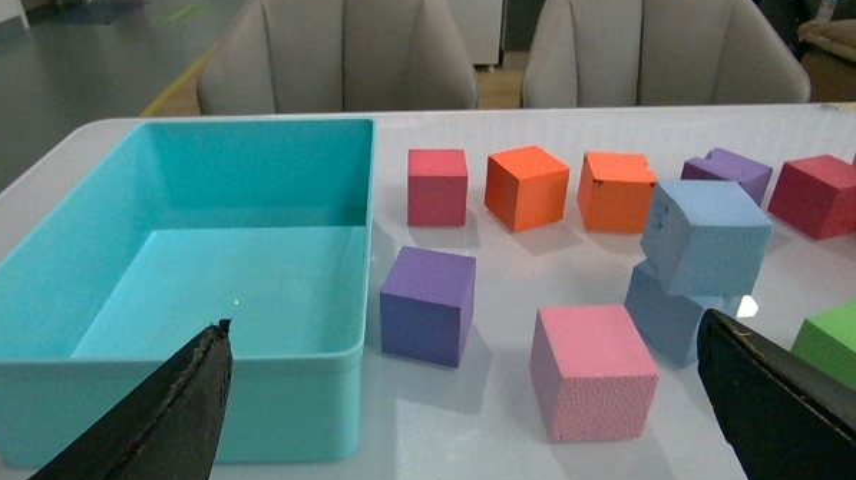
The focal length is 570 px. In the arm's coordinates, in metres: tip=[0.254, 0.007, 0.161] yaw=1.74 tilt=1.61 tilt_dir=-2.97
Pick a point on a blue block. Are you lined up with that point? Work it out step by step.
Blue block: pixel (704, 238)
Where the gripper would land if it went straight down: below the picture
Gap right in the picture ≈ 0.194 m
Gap up in the picture ≈ 0.233 m
Picture right, in the arm's axes = (cos(yaw), sin(yaw)) = (cos(1.74), sin(1.74)) = (-0.168, 0.986)
Picture up, in the arm's axes = (-sin(yaw), cos(yaw)) = (-0.986, -0.168)
Move = gap right × picture right + gap up × picture up = 0.194 × (-0.168, 0.986) + 0.233 × (-0.986, -0.168) = (-0.262, 0.152) m
New position = tip + move = (0.254, 0.007) + (-0.262, 0.152) = (-0.008, 0.159) m
Distance to move = √((-0.262)² + 0.152²) = 0.303 m
Lined up (within 0.02 m)? 0.303 ≥ 0.02, so no
